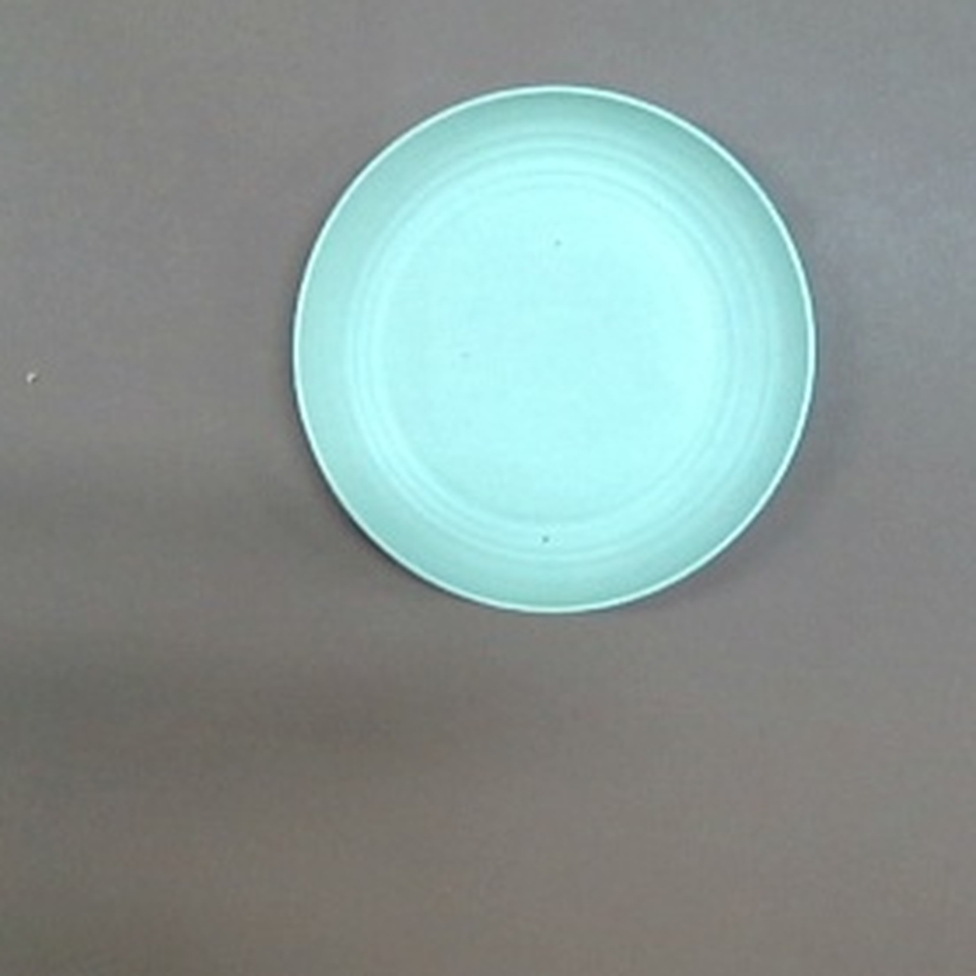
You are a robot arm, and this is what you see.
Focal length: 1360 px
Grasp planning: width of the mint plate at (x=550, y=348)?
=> 0.227 m.
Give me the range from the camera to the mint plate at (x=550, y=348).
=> 0.602 m.
